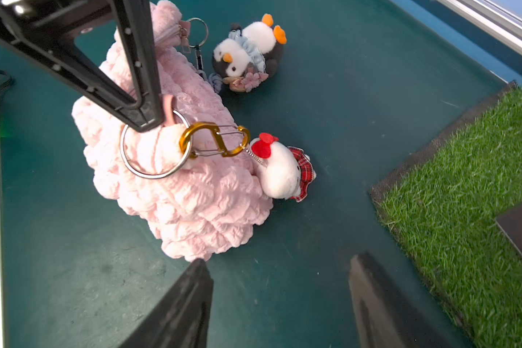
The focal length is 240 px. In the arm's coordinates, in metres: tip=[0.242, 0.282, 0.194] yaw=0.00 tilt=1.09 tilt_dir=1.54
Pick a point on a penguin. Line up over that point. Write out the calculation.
Penguin: at (231, 60)
Going straight down, the gripper lands at: (263, 306)
Gap right in the picture ~ -0.055 m
Gap up in the picture ~ 0.265 m
Picture right, in the arm's axes = (cos(yaw), sin(yaw)) = (cos(0.00), sin(0.00)) = (1.000, 0.000)
Picture up, in the arm's axes = (-sin(yaw), cos(yaw)) = (0.000, 1.000)
Move = gap right * picture right + gap up * picture up = -0.055 * (1.000, 0.000) + 0.265 * (0.000, 1.000) = (-0.055, 0.265) m
New position = tip + move = (0.242, 0.282) + (-0.055, 0.265) = (0.187, 0.547) m
Length of the move = sqrt((-0.055)**2 + 0.265**2) = 0.271 m
Already lined up (within 0.02 m)? 0.271 >= 0.02, so no
